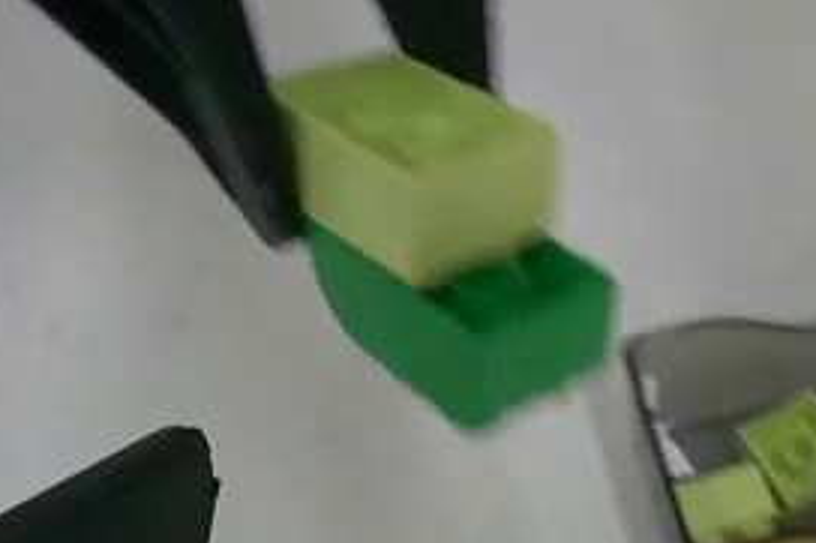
Q: how wide is the tiny green lego near column 424, row 172, more than 0.03 m?
A. Yes
B. No
A: A. Yes
Q: In this picture, how far from the camera is the tiny green lego near column 424, row 172?
A. 0.135 m
B. 0.095 m
C. 0.190 m
A: C. 0.190 m
